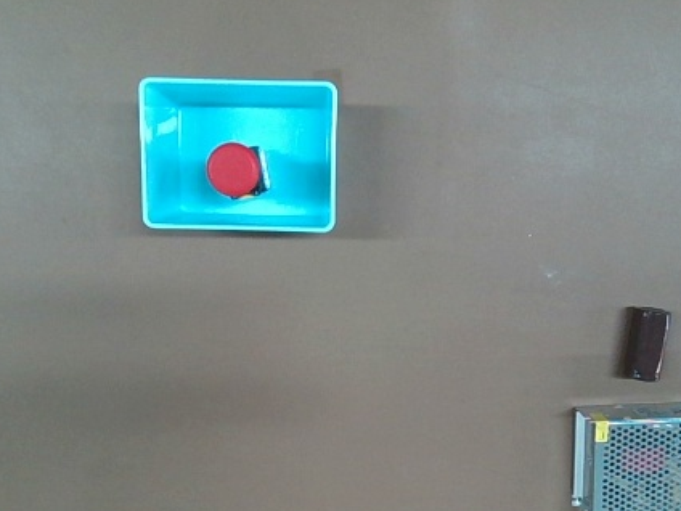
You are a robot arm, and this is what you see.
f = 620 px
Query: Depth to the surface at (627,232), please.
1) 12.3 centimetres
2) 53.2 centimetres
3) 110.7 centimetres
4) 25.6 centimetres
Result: 2
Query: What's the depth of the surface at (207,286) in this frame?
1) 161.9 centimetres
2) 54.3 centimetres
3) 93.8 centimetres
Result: 2
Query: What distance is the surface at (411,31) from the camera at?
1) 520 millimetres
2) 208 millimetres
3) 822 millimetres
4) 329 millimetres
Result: 1
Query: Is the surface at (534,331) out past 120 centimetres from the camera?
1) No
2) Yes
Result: 1
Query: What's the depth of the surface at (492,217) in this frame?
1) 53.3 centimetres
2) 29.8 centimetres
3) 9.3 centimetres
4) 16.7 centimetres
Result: 1
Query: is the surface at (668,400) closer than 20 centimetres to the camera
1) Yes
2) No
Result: 2
